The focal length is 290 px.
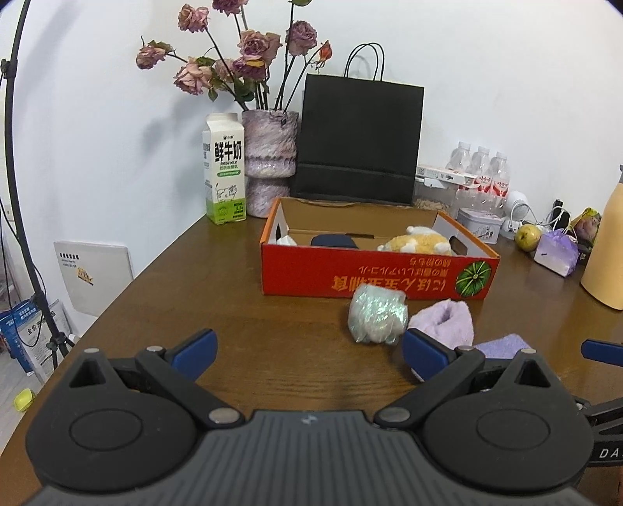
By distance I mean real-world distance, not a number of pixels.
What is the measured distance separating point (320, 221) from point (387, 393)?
0.38 m

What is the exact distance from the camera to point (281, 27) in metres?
0.54

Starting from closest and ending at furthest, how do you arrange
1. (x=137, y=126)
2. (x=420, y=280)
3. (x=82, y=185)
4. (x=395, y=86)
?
(x=420, y=280) → (x=395, y=86) → (x=137, y=126) → (x=82, y=185)

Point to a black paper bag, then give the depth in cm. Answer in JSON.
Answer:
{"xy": [360, 140], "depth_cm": 56.1}

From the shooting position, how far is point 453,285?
36.0 cm

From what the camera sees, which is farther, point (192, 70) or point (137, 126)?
point (137, 126)

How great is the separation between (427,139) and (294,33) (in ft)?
1.37

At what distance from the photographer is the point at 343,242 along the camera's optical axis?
462mm

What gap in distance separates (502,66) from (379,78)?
1.210ft

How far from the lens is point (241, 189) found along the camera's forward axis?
590 millimetres

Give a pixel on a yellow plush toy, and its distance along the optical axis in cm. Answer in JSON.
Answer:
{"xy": [415, 243], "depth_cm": 38.7}

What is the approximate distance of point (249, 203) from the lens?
64.0cm

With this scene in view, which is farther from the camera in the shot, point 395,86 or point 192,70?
point 395,86

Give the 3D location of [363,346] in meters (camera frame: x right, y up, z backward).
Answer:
(0.056, -0.090, -0.288)

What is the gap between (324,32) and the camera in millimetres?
542

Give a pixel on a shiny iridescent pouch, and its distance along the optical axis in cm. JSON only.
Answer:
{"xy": [377, 317], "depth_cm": 26.4}

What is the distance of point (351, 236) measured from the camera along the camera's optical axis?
0.57 m

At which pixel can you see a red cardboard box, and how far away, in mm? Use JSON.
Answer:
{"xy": [374, 272], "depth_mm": 347}

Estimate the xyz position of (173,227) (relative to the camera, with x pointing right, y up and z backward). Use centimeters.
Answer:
(-40.1, 9.5, -78.3)

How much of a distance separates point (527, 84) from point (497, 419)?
919 mm

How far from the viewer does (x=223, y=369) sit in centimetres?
24.6

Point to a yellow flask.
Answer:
[608, 249]

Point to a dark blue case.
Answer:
(335,240)
